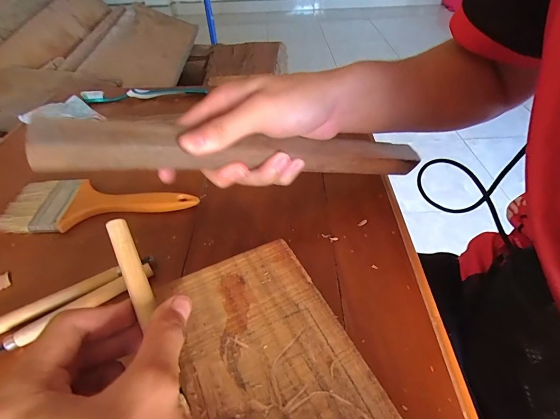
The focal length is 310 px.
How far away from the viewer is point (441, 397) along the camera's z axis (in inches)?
7.86

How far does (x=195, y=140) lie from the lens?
0.702 feet

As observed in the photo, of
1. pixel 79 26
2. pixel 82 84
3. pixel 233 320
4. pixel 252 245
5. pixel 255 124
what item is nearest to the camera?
pixel 233 320

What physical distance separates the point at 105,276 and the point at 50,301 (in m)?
0.04

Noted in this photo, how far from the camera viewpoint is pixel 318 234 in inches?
11.60

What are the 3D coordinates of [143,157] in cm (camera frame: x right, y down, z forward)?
(-9.4, -3.6, 21.4)

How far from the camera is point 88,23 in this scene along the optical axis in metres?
1.55

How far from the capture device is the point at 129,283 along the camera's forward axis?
179mm

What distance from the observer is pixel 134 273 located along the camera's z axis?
0.601ft

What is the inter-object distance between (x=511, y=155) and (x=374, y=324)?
1.37m

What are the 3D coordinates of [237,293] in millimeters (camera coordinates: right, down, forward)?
(-29, 57, 210)

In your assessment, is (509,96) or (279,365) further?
(509,96)

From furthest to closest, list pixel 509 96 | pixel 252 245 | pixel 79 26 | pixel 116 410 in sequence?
pixel 79 26, pixel 509 96, pixel 252 245, pixel 116 410

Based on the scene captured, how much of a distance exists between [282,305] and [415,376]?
102mm

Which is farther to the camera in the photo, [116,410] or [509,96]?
[509,96]

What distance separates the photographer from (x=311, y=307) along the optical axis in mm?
201

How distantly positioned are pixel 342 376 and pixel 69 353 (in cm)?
13.6

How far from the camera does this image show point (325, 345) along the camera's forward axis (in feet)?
0.60

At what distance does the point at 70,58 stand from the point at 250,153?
52.05 inches

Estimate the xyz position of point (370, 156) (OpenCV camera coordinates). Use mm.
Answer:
(84, -49, 287)

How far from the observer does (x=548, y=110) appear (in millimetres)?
207

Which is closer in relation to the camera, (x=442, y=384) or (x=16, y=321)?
(x=442, y=384)

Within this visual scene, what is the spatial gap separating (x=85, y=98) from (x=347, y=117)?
437 mm
